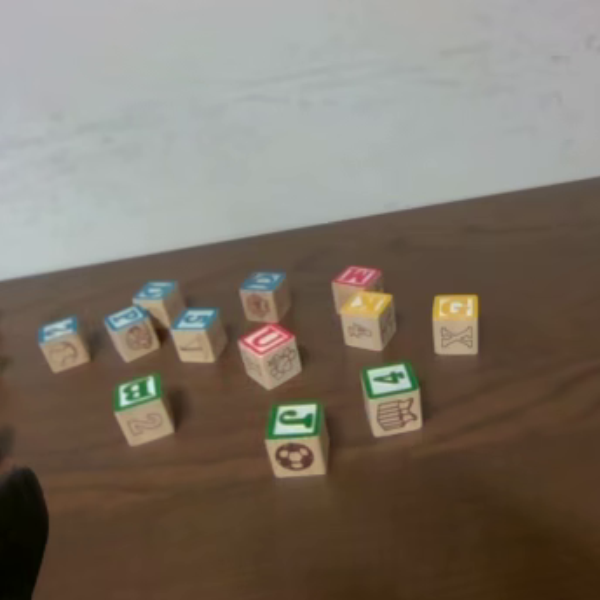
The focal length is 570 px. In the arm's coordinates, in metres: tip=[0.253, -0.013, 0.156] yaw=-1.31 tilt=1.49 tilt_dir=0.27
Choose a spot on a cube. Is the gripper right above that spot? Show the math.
Cube: pixel (391, 386)
Spot straight below the gripper: below the picture
Offset right in the picture ≈ 0.018 m
Offset up in the picture ≈ 0.196 m
Picture right, in the arm's axes = (cos(yaw), sin(yaw)) = (cos(-1.31), sin(-1.31)) = (0.258, -0.966)
Picture up, in the arm's axes = (-sin(yaw), cos(yaw)) = (0.966, 0.258)
Move = offset right · picture right + offset up · picture up = 0.018 · (0.258, -0.966) + 0.196 · (0.966, 0.258) = (0.194, 0.033) m
Goal = tip + move = (0.253, -0.013) + (0.194, 0.033) = (0.447, 0.020) m
Distance to move = √(0.194² + 0.033²) = 0.197 m
Lined up (within 0.02 m)? 0.197 ≥ 0.02, so no
